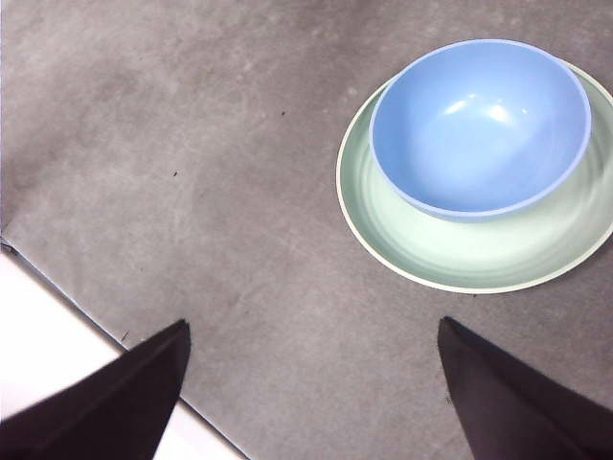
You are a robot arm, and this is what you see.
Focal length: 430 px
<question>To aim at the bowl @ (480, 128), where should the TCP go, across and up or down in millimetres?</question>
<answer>131 right, 22 up</answer>
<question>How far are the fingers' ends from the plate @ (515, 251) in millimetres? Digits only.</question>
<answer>224</answer>
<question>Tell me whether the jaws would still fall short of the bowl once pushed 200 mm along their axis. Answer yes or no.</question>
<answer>yes</answer>
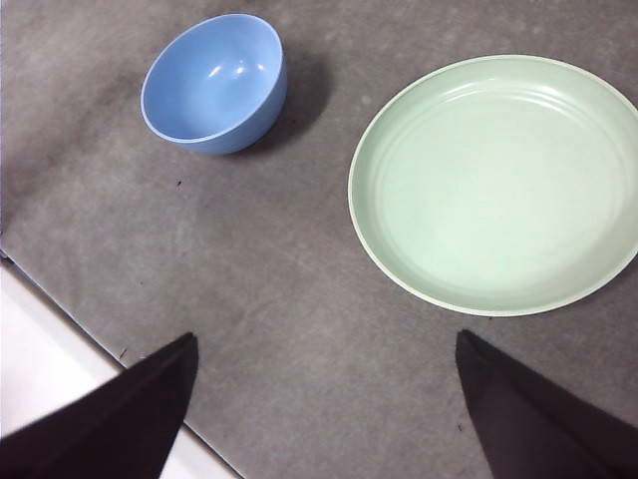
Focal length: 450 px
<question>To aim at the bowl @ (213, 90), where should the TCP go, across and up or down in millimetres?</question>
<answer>111 left, 47 up</answer>
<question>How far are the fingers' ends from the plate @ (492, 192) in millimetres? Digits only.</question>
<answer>243</answer>
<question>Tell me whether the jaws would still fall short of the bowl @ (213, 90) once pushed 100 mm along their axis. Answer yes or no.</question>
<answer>yes</answer>
